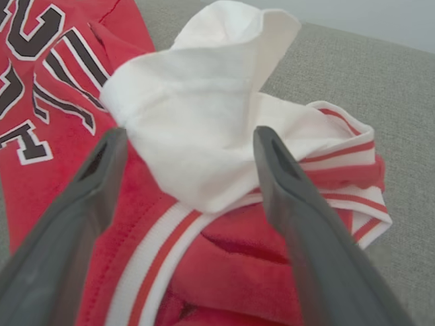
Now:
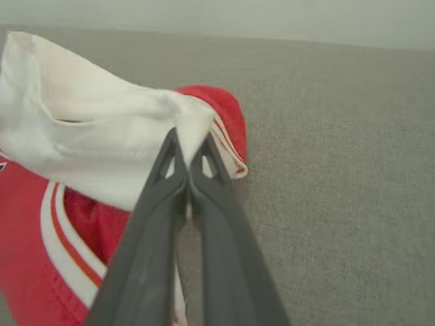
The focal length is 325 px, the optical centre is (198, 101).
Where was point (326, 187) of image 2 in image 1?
[388, 208]
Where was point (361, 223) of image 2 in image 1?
[428, 258]
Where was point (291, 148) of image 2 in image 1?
hidden
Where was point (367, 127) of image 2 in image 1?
[434, 145]
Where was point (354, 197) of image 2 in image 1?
[421, 225]
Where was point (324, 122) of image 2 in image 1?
[386, 130]
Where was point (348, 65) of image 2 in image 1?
[410, 69]
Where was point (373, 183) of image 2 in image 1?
out of view
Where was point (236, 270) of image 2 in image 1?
on the gripper
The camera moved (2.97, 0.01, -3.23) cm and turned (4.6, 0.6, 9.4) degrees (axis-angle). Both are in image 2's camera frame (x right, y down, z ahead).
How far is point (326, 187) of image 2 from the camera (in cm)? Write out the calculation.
Match in image 1: (388, 208)
Lens distortion: small
With the camera's turn undone = (388, 208) rotated by (-4.6, -0.6, -9.4) degrees = (406, 204)
Disparity in x = 406 − 326 = 80 px
Pixels from centre = 406 − 198 = 208 px
Depth = (focal length × move right − pixels from centre × move ahead) ÷ disparity = (325 × 2.97 − 208 × (-3.23)) ÷ 80 = (965.25 − (-671.84)) ÷ 80 = 1637.09 ÷ 80 = 20.5 cm
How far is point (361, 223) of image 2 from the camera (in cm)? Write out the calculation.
Match in image 1: (428, 258)
Lens distortion: too large to triangulate
Estimated depth ≈ 17.9 cm
